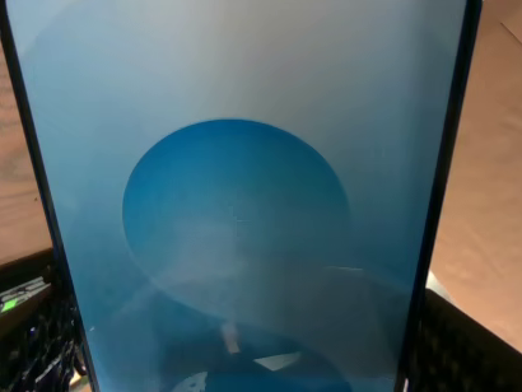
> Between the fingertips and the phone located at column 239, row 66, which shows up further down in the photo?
the fingertips
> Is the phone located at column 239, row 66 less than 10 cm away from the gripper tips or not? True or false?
true
